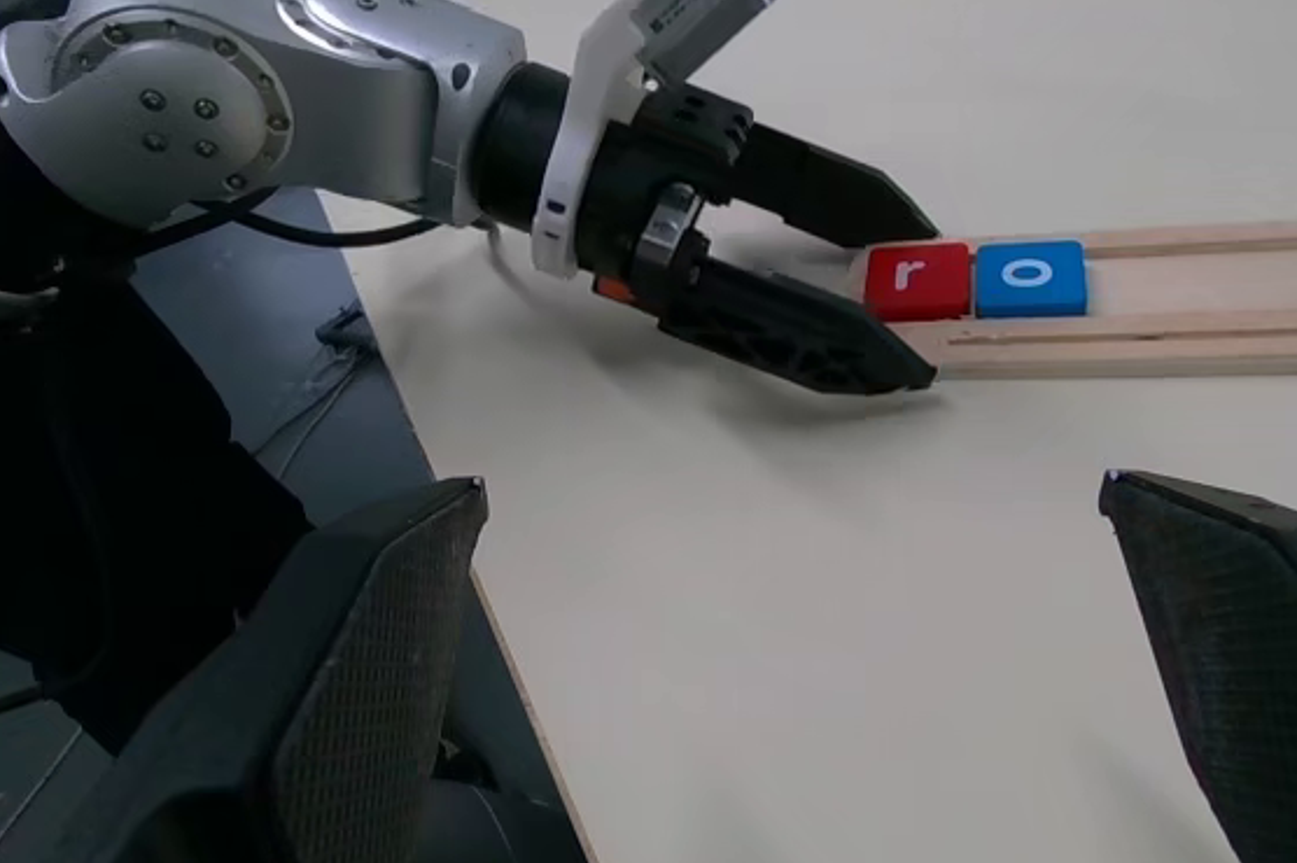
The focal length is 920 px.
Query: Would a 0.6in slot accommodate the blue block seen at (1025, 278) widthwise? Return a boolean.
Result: False
